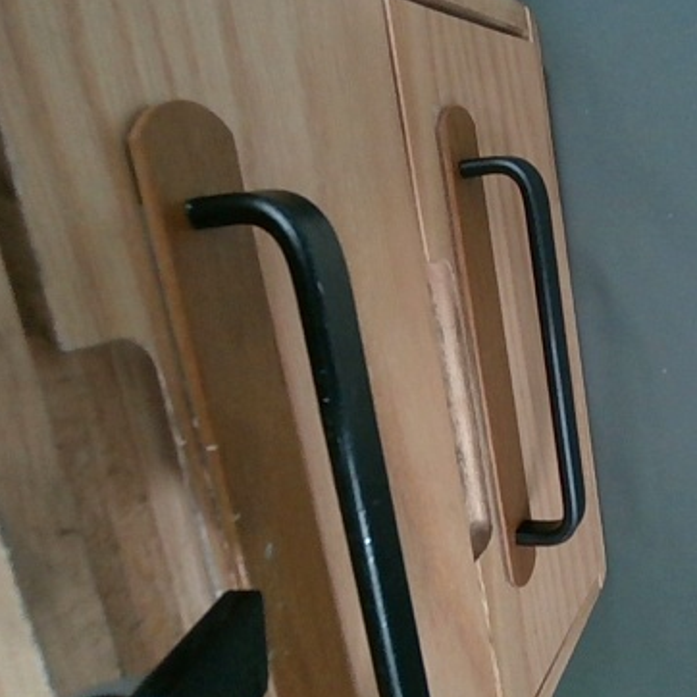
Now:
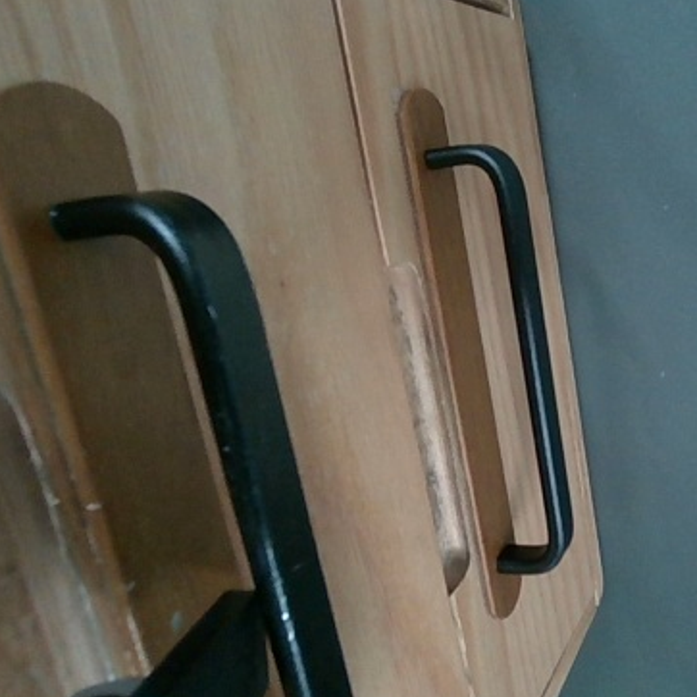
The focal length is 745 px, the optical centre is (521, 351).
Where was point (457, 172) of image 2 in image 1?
[485, 180]
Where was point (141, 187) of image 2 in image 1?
[246, 187]
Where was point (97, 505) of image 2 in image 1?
[214, 447]
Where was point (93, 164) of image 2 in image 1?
[215, 168]
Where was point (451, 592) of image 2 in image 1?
[476, 558]
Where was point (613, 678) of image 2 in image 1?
[613, 659]
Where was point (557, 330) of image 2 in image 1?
[567, 328]
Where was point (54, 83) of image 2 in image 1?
[188, 101]
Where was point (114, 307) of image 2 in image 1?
[227, 285]
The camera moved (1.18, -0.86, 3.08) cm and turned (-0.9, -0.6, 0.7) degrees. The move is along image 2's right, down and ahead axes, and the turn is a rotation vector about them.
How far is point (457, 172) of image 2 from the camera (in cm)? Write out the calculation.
In image 1: (485, 180)
Lens distortion: small
With the camera's turn undone = (485, 180) rotated by (0.9, 0.6, -0.7) degrees = (491, 168)
Disparity in x = 491 - 457 = 34 px
Pixels from centre = 491 - 521 = -30 px
Depth = (focal length * move right - pixels from centre * move ahead) / disparity = (745 * 1.18 - (-30) * 3.08) / 34 = (879.1 - (-92.4)) / 34 = 971.5 / 34 = 28.6 cm
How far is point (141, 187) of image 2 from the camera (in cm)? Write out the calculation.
In image 1: (246, 187)
Lens distortion: small
With the camera's turn undone = (246, 187) rotated by (0.9, 0.6, -0.7) degrees = (252, 179)
Disparity in x = 252 - 141 = 111 px
Pixels from centre = 252 - 521 = -269 px
Depth = (focal length * move right - pixels from centre * move ahead) / disparity = (745 * 1.18 - (-269) * 3.08) / 111 = (879.1 - (-828.52)) / 111 = 1707.62 / 111 = 15.4 cm
